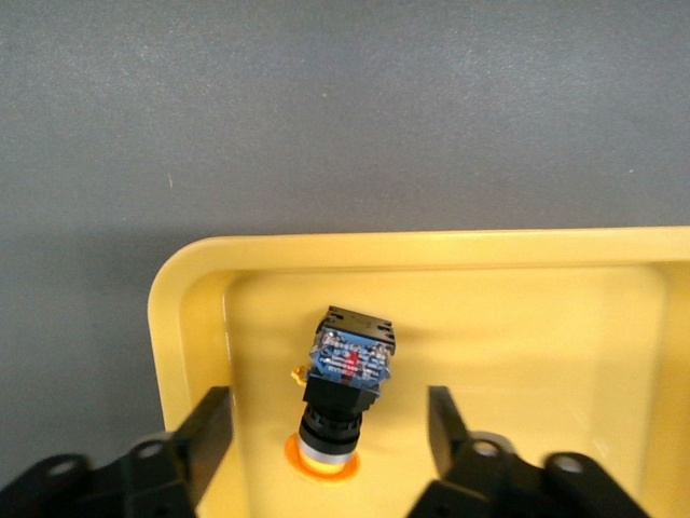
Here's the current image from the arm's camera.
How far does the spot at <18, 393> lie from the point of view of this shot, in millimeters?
232 millimeters

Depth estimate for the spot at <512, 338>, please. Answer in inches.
8.3 inches

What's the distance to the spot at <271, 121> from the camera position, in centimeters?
19.3 centimeters

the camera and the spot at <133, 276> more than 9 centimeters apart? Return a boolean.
true

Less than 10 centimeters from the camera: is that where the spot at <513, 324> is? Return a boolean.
false

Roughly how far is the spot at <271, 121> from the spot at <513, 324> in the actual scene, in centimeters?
15.4 centimeters

